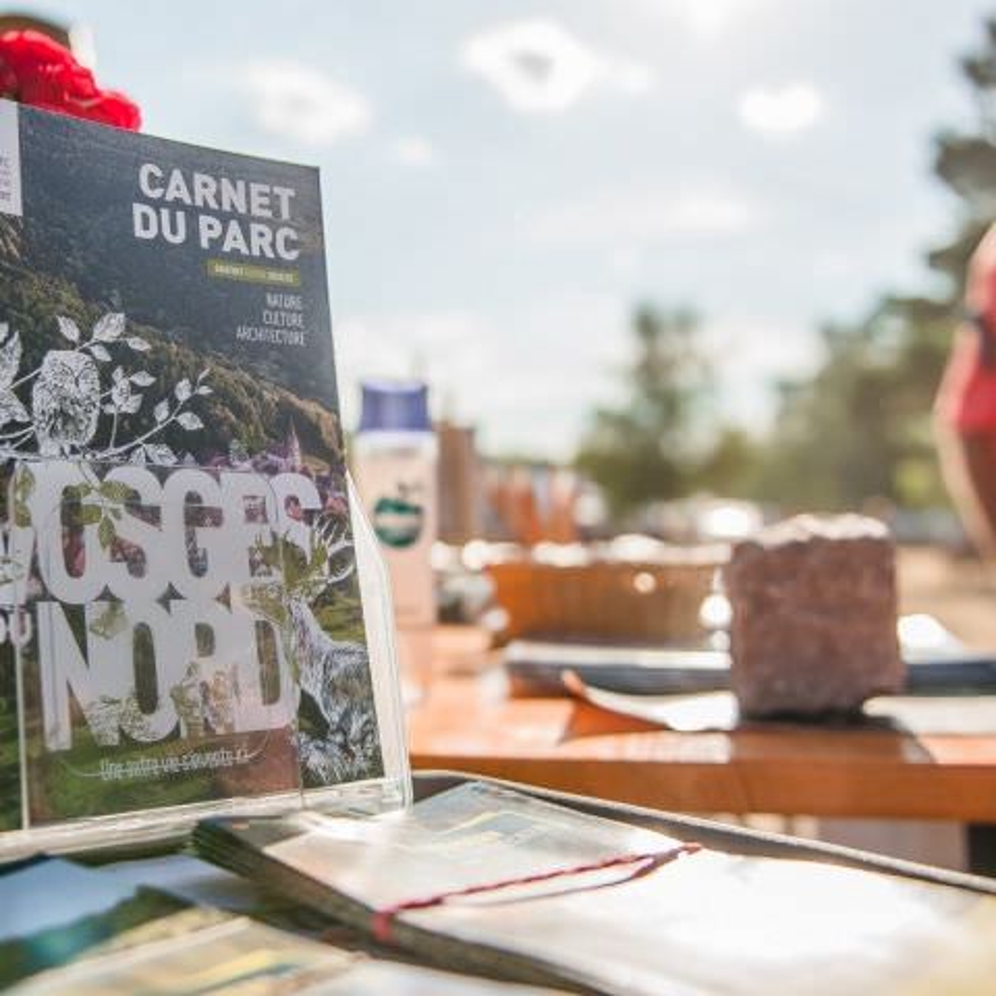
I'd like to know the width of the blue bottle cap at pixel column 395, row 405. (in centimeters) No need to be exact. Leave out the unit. 4
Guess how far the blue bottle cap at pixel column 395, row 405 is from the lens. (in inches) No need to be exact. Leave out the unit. 55
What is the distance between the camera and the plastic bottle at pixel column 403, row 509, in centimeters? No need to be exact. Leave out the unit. 134
